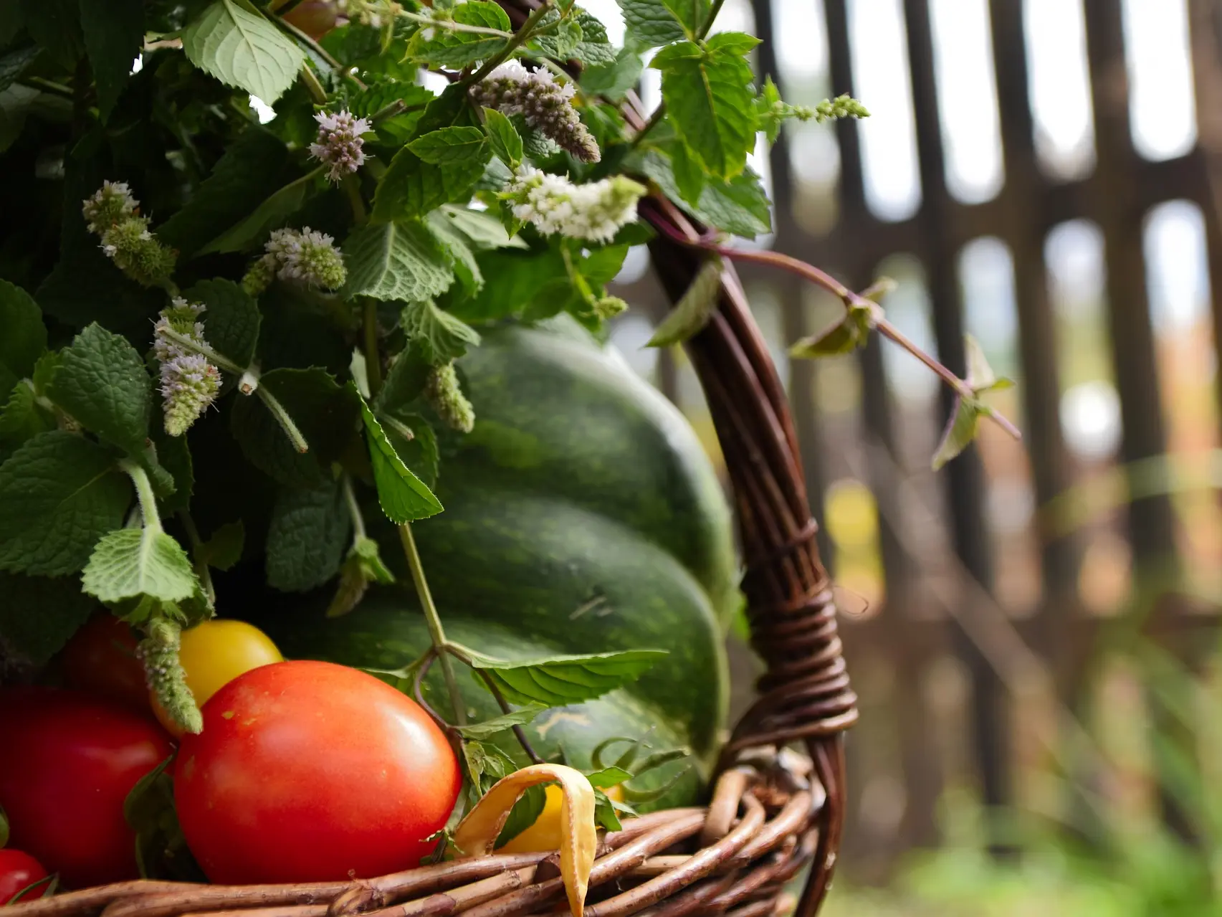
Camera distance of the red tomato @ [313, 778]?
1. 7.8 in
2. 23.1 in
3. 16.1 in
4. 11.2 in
3
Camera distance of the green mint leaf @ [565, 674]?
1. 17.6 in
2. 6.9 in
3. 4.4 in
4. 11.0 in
1
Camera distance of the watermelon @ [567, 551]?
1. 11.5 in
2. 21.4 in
2
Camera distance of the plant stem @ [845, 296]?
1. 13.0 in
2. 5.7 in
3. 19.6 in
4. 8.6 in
3
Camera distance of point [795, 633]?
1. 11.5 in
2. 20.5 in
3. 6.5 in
2
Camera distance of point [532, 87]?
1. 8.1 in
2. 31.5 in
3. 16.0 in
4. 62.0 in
3
